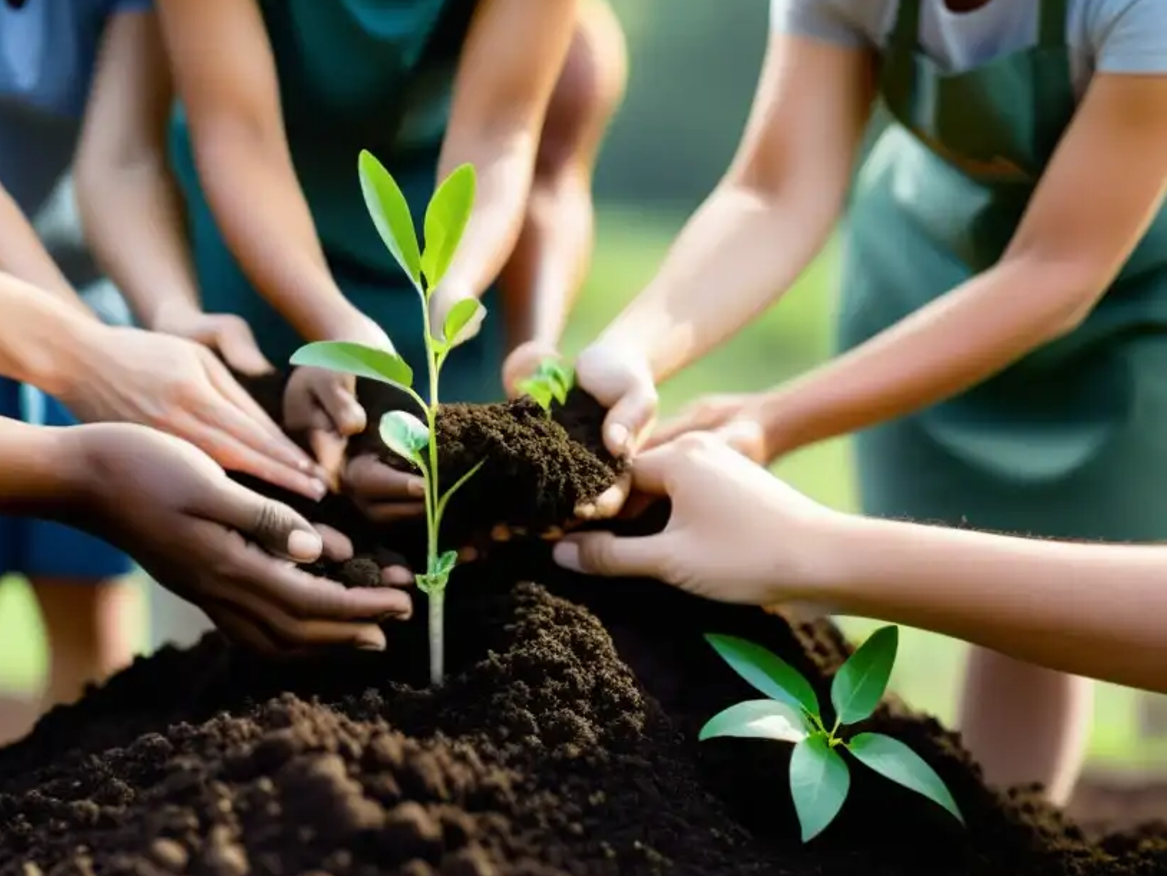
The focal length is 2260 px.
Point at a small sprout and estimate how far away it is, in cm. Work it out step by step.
Position in the image: (436, 349)
Edge pixels: (366, 151), (436, 684)
Apparent span = sqrt((436 - 366)**2 + (684 - 151)**2) = 538 px
True span ~ 23.3 cm
Distance = focal length * true span / apparent span = 2260 * 23.3 / 538 = 97.9 cm
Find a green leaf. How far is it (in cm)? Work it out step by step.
Position in the image: (390, 215)
Edge pixels: (363, 149), (422, 288)
Apparent span = sqrt((422 - 363)**2 + (288 - 149)**2) = 151 px
True span ~ 6.5 cm
Distance = focal length * true span / apparent span = 2260 * 6.5 / 151 = 97.3 cm
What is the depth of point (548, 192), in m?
1.354
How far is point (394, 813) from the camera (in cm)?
86.6
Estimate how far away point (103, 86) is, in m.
1.323
